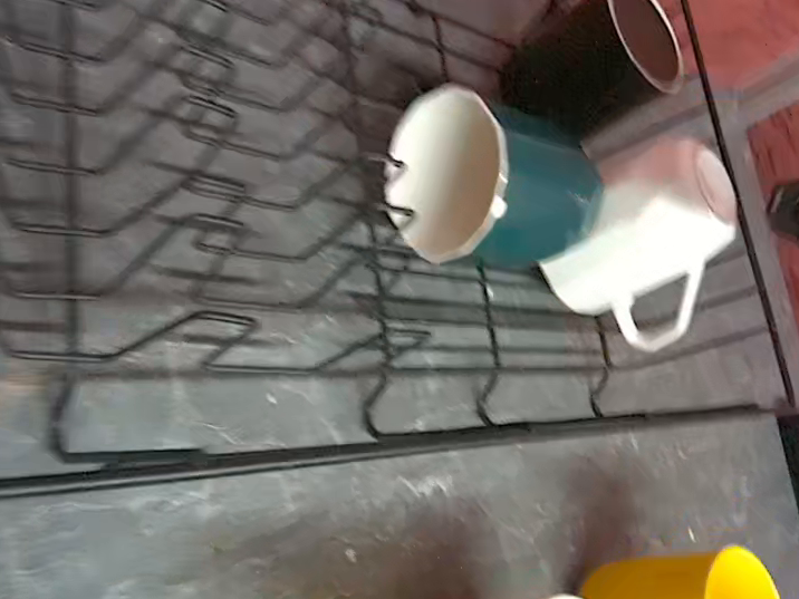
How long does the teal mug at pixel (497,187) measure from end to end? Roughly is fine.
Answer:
about 0.12 meters
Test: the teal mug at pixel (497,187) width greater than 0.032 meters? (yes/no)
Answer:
yes
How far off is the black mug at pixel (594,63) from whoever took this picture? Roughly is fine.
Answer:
about 0.47 meters
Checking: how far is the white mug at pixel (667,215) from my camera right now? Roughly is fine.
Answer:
about 0.43 meters
